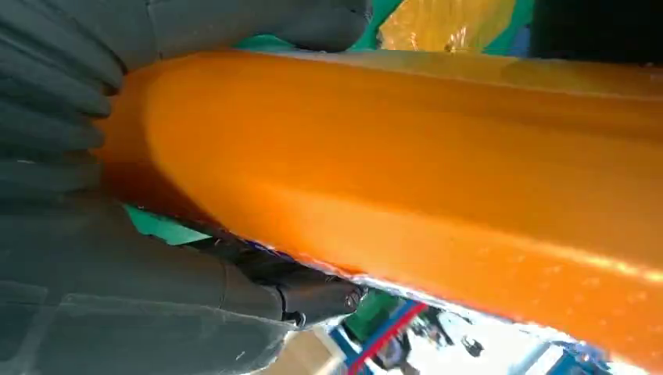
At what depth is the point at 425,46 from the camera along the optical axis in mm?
381

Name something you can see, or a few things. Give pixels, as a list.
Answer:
- bottle (392, 173)
